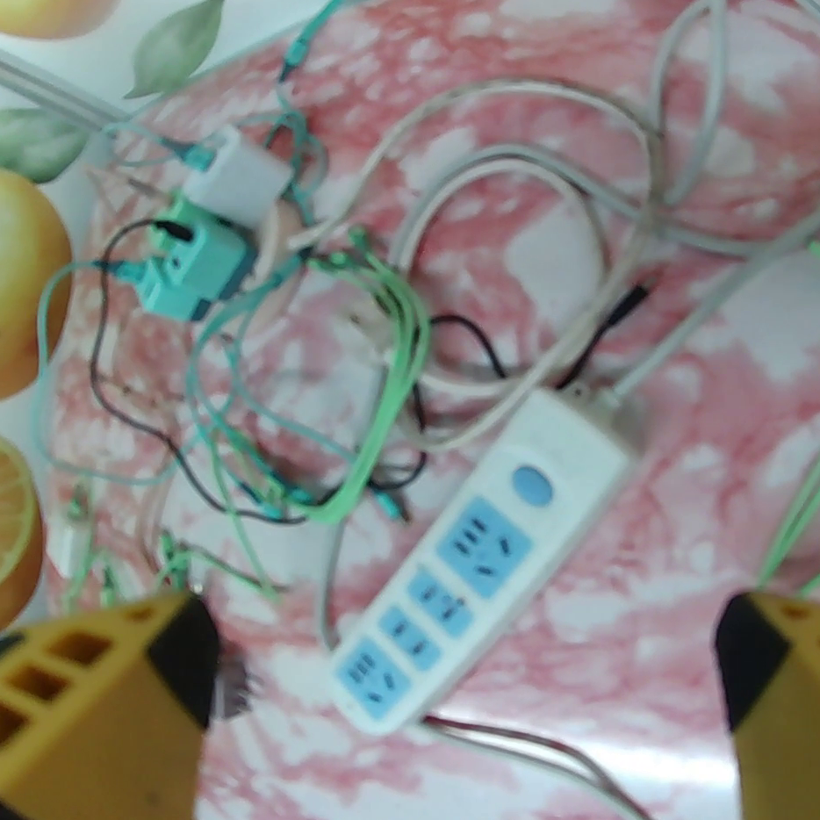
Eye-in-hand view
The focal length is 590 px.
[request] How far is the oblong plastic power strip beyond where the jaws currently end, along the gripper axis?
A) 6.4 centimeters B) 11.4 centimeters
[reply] B)
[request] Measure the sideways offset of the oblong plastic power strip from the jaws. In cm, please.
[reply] 0.5 centimeters to the right
